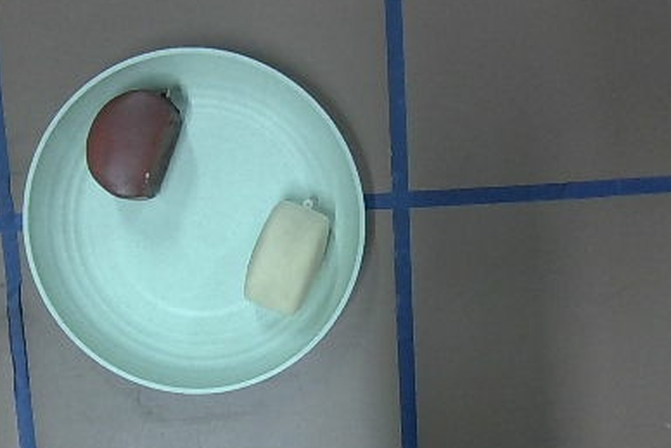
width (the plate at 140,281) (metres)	0.199
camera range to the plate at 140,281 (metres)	0.494
